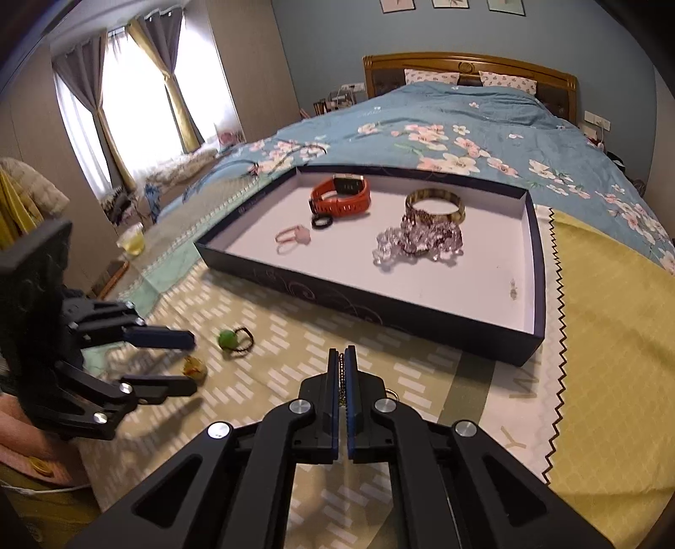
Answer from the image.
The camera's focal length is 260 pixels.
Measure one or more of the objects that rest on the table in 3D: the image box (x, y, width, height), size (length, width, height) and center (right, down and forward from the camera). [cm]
1. shallow black box: [196, 166, 349, 200], [27.8, 7.8, 2.8], [0.4, -0.8, 19.5] cm

